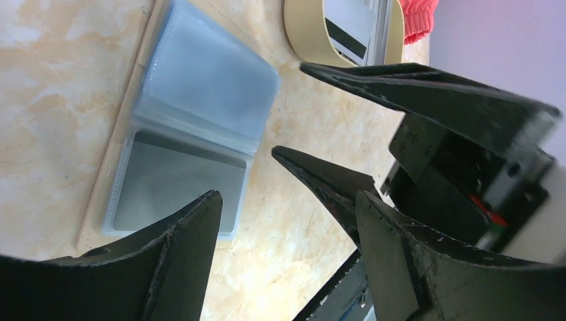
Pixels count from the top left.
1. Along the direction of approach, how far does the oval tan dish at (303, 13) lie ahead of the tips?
About 14.8 cm.
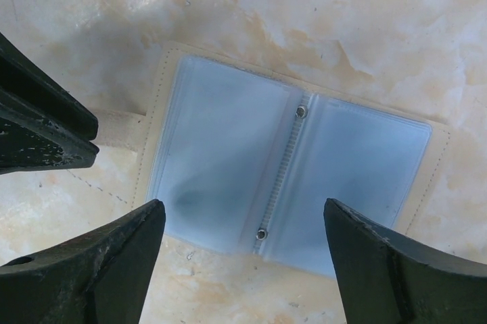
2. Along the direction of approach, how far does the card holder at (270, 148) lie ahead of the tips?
About 3.1 cm.
